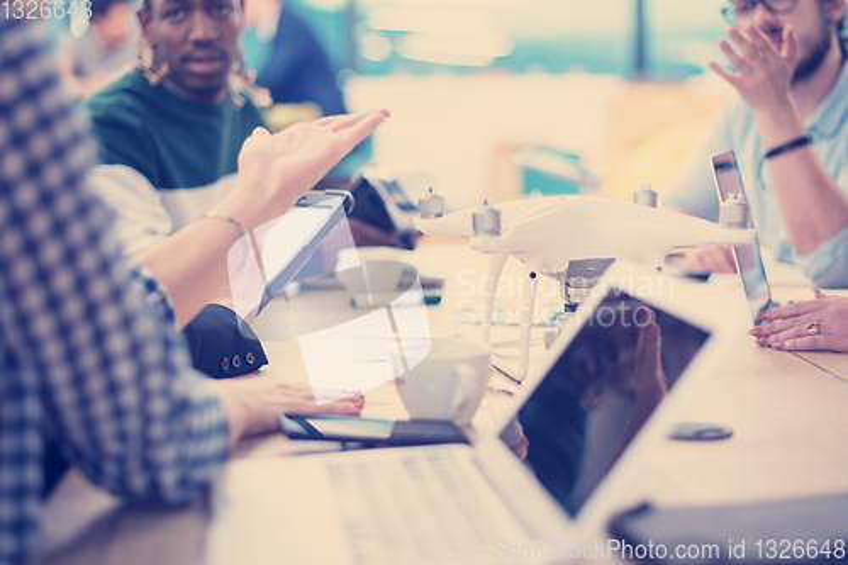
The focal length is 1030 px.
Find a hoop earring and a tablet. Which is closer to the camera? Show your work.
Hoop earring: pixel (246, 85), depth ≈ 199.7 cm
Tablet: pixel (284, 248), depth ≈ 125.6 cm
Depths: 125.6 < 199.7
Answer: tablet
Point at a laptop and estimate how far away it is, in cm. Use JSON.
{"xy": [748, 250], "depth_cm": 131.4}
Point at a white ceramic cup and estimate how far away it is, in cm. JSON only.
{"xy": [448, 380], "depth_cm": 100.4}
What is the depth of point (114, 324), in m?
0.763
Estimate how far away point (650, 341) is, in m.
0.860
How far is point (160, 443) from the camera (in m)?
0.786
